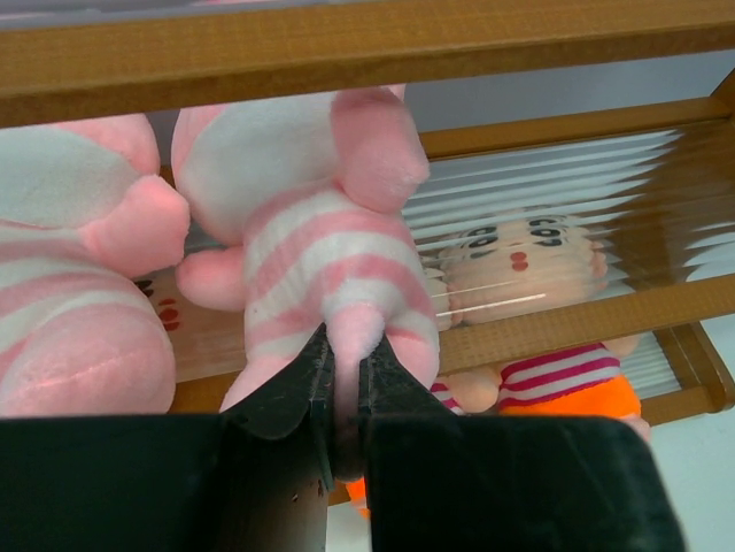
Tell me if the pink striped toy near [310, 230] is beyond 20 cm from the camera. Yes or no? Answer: no
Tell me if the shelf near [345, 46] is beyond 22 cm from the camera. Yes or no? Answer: no
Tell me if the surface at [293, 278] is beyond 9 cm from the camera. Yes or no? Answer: yes
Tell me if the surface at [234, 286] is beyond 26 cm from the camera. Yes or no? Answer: no
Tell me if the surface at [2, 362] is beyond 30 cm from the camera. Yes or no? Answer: no
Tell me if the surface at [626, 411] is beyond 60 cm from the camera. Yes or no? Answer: no
